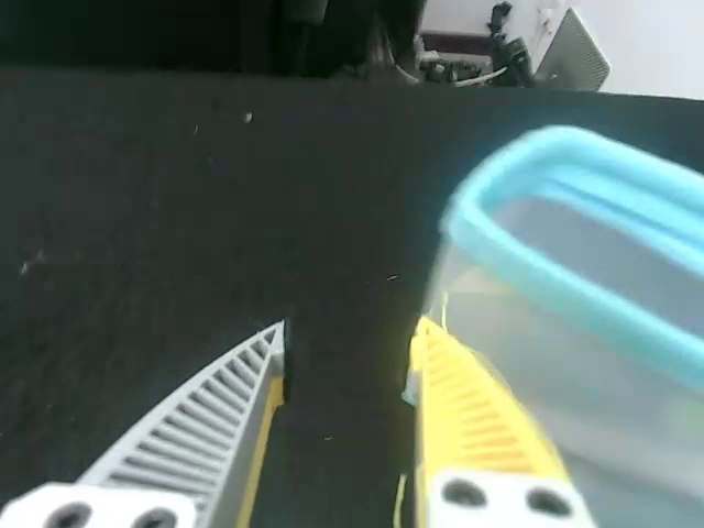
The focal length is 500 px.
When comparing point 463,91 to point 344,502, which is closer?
point 344,502

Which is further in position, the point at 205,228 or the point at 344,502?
the point at 205,228

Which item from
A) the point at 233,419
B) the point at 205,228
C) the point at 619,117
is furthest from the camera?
the point at 619,117

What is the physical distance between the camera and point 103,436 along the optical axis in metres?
0.265

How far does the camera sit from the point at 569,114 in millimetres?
454

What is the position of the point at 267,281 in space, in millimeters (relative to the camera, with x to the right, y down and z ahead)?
(-47, 15, 329)

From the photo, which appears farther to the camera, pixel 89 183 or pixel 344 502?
pixel 89 183

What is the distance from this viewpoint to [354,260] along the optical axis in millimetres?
344

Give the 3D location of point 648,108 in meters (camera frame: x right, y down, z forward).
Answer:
(0.286, -0.138, 0.464)

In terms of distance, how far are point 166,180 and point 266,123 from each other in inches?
3.97

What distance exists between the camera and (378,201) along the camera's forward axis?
37.8cm

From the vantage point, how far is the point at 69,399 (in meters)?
0.276

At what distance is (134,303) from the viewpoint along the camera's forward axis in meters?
0.315

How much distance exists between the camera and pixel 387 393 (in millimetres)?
286

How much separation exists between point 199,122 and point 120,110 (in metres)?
0.070

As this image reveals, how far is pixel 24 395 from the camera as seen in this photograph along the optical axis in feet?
0.907

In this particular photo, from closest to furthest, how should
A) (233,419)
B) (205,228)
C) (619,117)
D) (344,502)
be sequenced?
1. (233,419)
2. (344,502)
3. (205,228)
4. (619,117)

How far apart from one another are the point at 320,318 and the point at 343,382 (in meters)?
0.044

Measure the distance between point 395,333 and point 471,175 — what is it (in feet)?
0.530

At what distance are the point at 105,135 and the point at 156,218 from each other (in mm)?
107

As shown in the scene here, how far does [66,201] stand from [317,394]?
0.765 ft

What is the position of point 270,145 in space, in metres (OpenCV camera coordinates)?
(-0.057, -0.092, 0.411)

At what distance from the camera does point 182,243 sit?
13.56 inches
